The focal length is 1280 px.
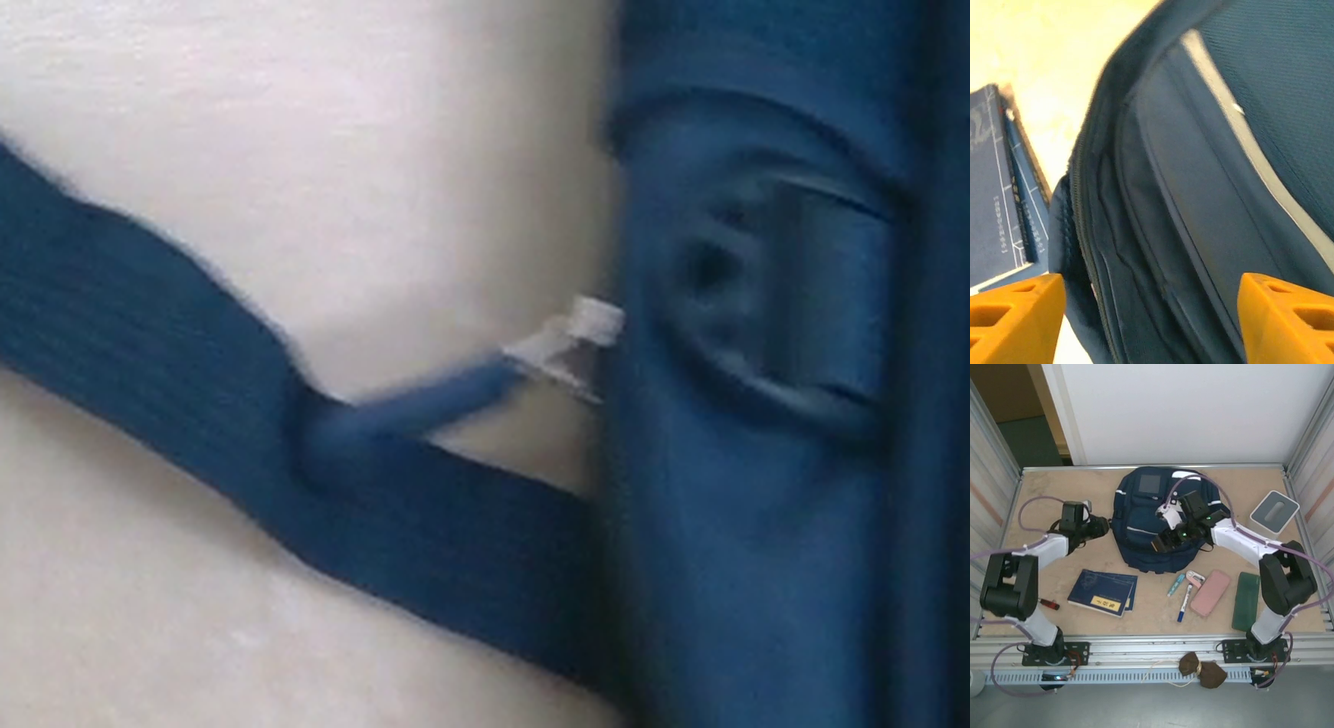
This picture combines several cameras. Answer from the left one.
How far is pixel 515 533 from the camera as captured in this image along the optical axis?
0.17 metres

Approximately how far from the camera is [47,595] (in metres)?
0.15

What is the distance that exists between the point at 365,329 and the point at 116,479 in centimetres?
4.2

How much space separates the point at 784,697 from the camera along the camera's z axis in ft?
0.50

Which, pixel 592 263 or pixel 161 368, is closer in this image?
pixel 161 368

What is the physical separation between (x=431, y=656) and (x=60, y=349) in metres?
0.06

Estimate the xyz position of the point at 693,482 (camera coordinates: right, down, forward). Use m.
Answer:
(0.025, 0.015, 0.158)

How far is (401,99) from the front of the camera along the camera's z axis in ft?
0.64

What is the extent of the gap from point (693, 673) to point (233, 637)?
5.7 cm

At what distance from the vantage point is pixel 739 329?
0.16 metres

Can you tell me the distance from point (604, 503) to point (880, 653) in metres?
0.04

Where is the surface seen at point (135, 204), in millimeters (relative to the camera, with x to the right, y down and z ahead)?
(-47, -21, 173)

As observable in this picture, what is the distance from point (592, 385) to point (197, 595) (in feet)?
0.19

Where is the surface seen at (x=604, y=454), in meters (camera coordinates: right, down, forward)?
(0.015, 0.012, 0.164)

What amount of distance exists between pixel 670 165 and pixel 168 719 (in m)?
0.10

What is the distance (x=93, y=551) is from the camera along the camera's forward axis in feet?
0.51

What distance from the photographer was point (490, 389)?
0.17 m

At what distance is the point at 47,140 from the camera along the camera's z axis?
0.17m

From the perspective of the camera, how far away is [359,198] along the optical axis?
0.615 feet

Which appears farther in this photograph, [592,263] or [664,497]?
[592,263]
